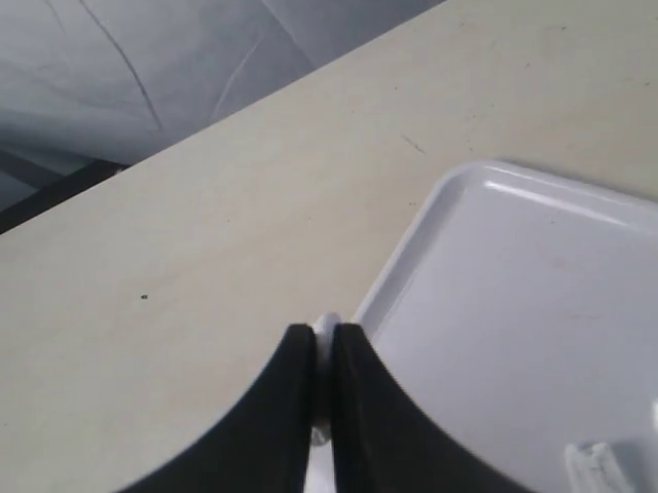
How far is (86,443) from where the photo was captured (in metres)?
0.420

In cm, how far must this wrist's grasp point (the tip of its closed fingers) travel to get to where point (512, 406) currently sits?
18.9

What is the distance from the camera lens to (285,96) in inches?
19.58

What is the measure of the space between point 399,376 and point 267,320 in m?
0.117

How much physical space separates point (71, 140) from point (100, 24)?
240 millimetres

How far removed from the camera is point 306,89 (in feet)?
1.589

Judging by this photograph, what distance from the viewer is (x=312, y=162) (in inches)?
17.15

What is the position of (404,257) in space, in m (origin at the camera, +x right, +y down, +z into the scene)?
(0.051, 0.022, 0.336)

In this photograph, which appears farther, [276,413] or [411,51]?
[411,51]

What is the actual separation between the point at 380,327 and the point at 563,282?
112mm

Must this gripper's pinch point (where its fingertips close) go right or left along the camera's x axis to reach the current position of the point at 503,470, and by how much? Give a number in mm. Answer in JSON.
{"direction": "right", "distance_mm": 89}

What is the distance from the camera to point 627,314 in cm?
26.0

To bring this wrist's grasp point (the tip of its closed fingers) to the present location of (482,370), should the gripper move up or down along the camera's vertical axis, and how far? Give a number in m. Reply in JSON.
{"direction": "down", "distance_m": 0.049}

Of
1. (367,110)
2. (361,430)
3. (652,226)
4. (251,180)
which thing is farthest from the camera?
(251,180)

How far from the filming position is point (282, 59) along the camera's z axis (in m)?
0.640

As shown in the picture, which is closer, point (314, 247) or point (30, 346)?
point (314, 247)

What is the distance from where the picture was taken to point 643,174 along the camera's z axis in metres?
0.290

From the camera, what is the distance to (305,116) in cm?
46.8

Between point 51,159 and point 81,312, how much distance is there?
676mm

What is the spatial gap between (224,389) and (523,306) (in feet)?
0.715

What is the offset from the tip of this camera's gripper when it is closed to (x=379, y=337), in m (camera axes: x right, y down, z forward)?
(0.034, 0.040, 0.205)

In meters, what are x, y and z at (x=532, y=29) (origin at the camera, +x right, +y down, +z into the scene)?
(0.151, -0.145, 0.378)

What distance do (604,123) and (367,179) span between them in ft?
0.533

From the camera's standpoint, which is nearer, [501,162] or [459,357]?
[459,357]

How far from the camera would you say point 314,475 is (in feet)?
1.009

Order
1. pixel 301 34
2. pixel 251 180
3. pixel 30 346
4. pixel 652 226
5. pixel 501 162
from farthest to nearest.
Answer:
pixel 301 34 > pixel 30 346 > pixel 251 180 > pixel 501 162 > pixel 652 226

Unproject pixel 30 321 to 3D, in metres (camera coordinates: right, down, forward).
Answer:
(-0.317, 0.104, 0.546)
